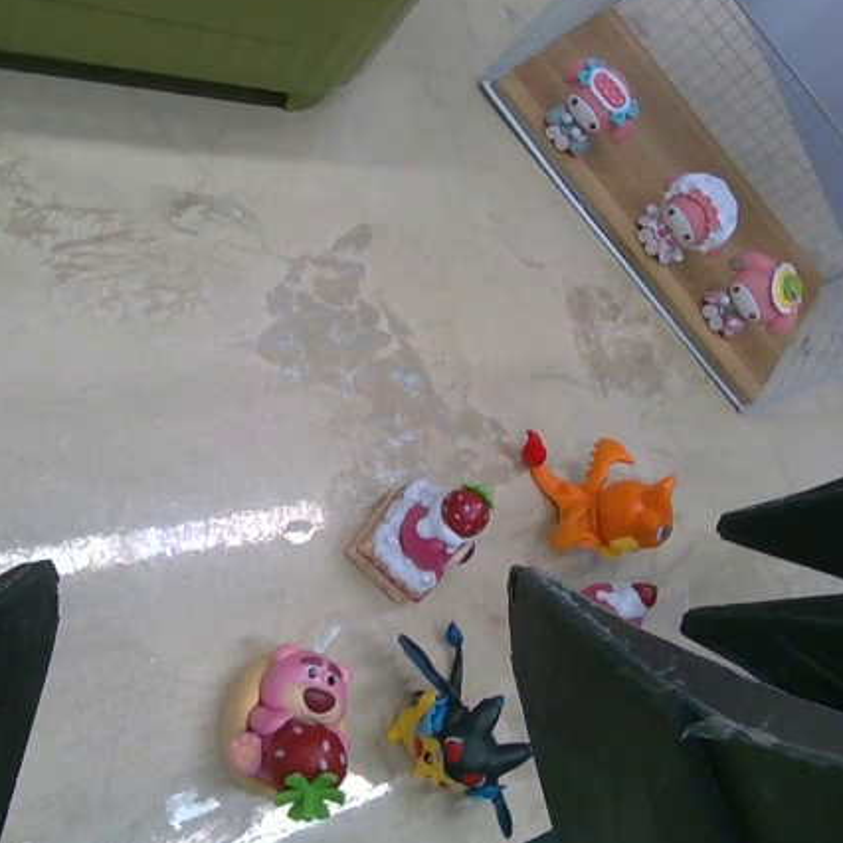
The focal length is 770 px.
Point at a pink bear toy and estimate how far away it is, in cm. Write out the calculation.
Pixel: (764, 295)
Endpoints: (752, 252), (752, 321)
Span in the image = 321 − 252 = 69 px
Physical span ≈ 4.6 cm
Depth = focal length × physical span ÷ span in the image = 770 × 4.6 ÷ 69 = 51.3 cm
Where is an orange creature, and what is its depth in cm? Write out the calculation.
Pixel: (614, 519)
Endpoints: (543, 491), (671, 504)
Span in the image = √((671 − 543)² + (504 − 491)²) = 129 px
Physical span ≈ 6.9 cm
Depth = focal length × physical span ÷ span in the image = 770 × 6.9 ÷ 129 = 41.2 cm
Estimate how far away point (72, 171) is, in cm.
37.2
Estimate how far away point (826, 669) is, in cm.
29.1
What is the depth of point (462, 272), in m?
0.470
